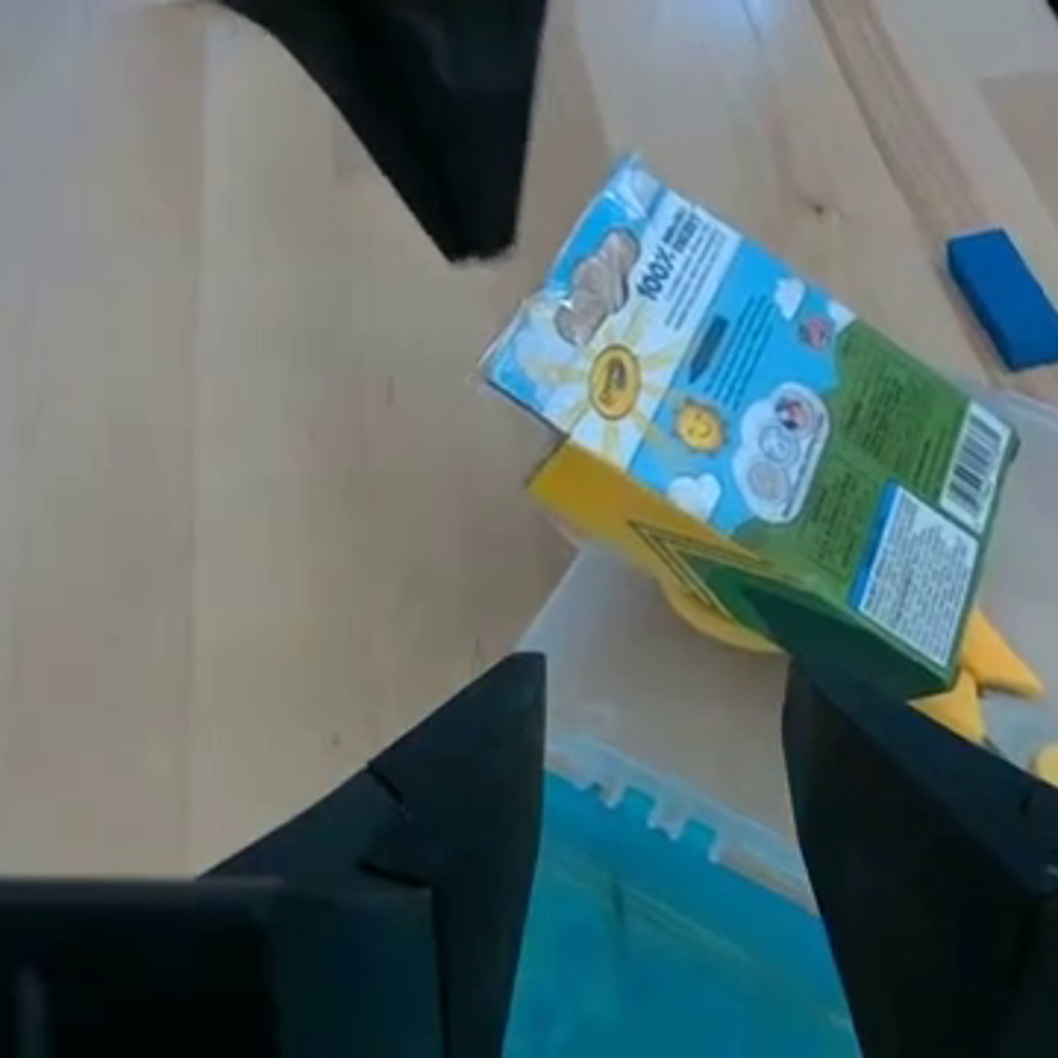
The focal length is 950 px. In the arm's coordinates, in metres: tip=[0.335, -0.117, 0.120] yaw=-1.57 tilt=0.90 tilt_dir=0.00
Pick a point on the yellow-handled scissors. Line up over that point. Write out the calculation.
Yellow-handled scissors: at (991, 674)
Going straight down, the gripper lands at: (629, 906)
Error right in the image ≈ 0.089 m
Error up in the image ≈ 0.051 m
Image right, in the arm's axes = (cos(yaw), sin(yaw)) = (cos(-1.57), sin(-1.57)) = (0.001, -1.000)
Image up, in the arm's axes = (-sin(yaw), cos(yaw)) = (1.000, 0.001)
Move = error right × image right + error up × image up = 0.089 × (0.001, -1.000) + 0.051 × (1.000, 0.001) = (0.051, -0.089) m
New position = tip + move = (0.335, -0.117) + (0.051, -0.089) = (0.386, -0.206) m
Length of the move = √(0.051² + (-0.089)²) = 0.103 m
Lined up before moving (within 0.02 m)? 0.103 ≥ 0.02, so no
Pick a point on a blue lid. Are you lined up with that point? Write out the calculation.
Blue lid: at (633, 865)
Going straight down, the gripper lands at: (629, 906)
Error right in the image ≈ 0.000 m
Error up in the image ≈ 0.006 m
Image right, in the arm's axes = (cos(yaw), sin(yaw)) = (cos(-1.57), sin(-1.57)) = (0.001, -1.000)
Image up, in the arm's axes = (-sin(yaw), cos(yaw)) = (1.000, 0.001)
Move = error right × image right + error up × image up = 0.000 × (0.001, -1.000) + 0.006 × (1.000, 0.001) = (0.006, 0.000) m
New position = tip + move = (0.335, -0.117) + (0.006, 0.000) = (0.341, -0.117) m
Length of the move = √(0.006² + 0.000²) = 0.006 m
Lined up (within 0.02 m)? 0.006 < 0.02, so yes
